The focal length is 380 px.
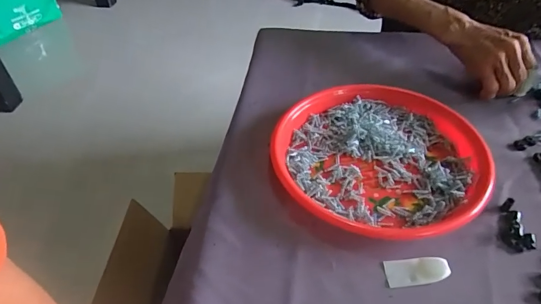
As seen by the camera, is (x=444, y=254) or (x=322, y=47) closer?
(x=444, y=254)

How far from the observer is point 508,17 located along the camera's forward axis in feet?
2.094

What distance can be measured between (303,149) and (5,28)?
177.4 centimetres

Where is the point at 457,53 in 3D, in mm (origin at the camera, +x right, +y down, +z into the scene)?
(261, -138, 535)

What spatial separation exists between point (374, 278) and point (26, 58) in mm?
2000

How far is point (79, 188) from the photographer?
1318 mm

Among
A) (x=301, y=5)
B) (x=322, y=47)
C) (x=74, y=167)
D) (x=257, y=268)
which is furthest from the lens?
(x=301, y=5)

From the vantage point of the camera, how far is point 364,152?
45.5 centimetres

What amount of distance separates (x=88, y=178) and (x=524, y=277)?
4.243 ft

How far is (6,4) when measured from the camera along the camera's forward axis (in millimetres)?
1630

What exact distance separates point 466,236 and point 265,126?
265 millimetres

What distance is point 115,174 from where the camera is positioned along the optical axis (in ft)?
4.332

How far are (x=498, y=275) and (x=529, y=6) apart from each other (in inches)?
19.41

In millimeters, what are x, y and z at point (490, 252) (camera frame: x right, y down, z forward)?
(211, 96, 366)

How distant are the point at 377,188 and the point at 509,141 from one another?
18.7 centimetres

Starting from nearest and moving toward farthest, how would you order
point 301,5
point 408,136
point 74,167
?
point 408,136 → point 74,167 → point 301,5

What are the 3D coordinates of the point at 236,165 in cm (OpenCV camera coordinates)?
(-4.1, 1.6, 45.7)

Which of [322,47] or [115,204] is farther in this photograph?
[115,204]

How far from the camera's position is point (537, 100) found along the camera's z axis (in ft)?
1.695

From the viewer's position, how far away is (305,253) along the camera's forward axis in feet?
1.221

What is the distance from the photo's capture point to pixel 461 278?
1.129ft

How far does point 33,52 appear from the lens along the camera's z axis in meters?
1.799
